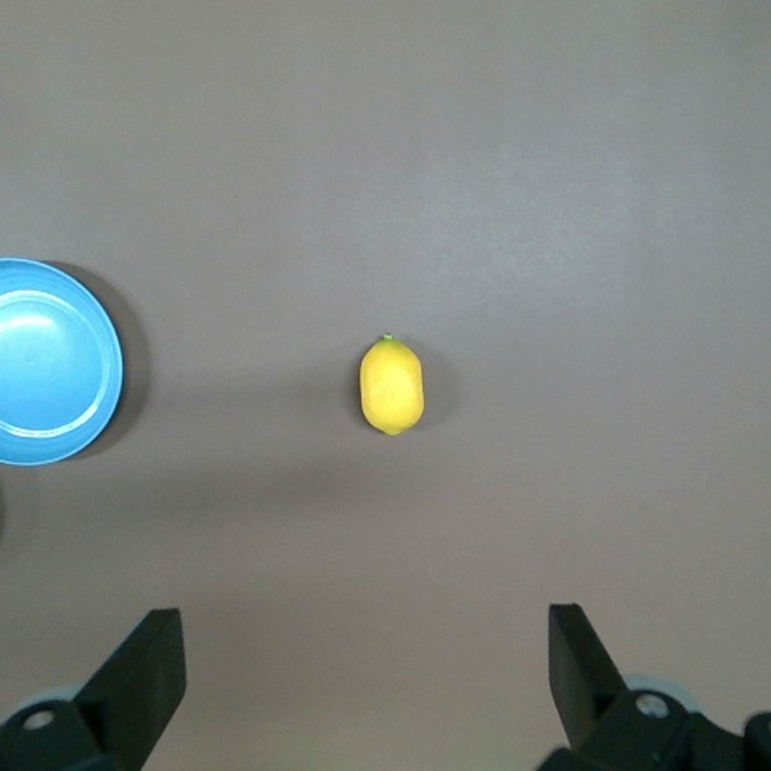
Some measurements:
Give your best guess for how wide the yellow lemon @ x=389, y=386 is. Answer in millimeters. 60
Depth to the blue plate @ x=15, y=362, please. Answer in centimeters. 59.7
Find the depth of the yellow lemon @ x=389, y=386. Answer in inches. 21.8
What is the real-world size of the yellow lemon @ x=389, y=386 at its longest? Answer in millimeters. 91
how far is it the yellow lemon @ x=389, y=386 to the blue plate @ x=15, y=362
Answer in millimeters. 367
